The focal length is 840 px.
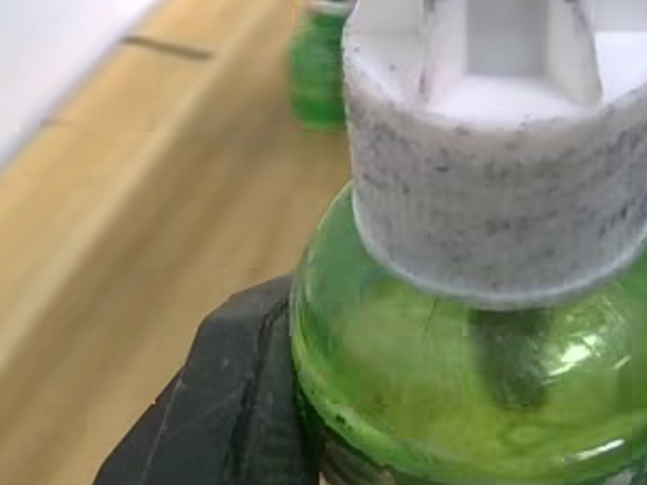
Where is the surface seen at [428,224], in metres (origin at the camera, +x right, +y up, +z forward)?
(0.008, 0.001, 0.062)

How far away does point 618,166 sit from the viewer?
5.8 centimetres

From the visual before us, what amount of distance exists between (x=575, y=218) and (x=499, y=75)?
0.039 ft

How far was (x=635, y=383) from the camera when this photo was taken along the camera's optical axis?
67mm

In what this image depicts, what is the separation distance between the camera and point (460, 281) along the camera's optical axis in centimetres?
6.4

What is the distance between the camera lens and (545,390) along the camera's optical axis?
6.6 centimetres

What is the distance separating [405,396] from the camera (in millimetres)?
69

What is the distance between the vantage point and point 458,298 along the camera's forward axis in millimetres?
65

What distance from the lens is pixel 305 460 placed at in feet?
0.27

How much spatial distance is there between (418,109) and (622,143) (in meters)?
0.01

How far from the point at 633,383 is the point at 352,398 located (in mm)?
24

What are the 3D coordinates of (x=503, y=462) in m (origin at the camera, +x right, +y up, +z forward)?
(0.015, -0.018, 0.067)

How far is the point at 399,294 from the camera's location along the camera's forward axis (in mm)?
69

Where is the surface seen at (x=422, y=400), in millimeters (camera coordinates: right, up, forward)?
(8, -13, 68)

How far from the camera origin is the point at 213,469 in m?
0.07
